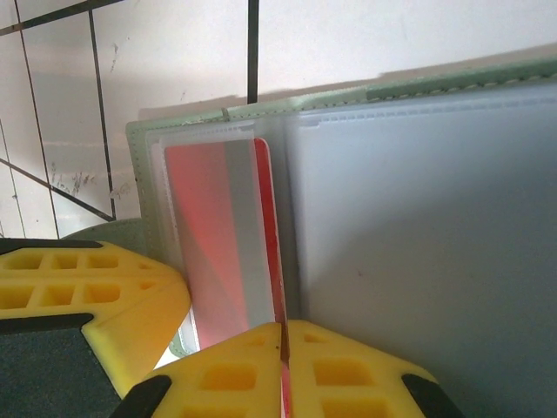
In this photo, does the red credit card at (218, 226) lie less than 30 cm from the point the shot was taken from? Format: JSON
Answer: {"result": true}
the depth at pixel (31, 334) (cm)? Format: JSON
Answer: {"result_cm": 8.9}
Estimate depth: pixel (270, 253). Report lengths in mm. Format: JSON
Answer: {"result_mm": 99}
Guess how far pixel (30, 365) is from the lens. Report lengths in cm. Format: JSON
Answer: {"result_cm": 9.1}
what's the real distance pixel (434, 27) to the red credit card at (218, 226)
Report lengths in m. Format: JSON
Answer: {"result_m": 0.079}
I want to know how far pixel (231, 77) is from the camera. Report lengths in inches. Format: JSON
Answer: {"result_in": 4.0}
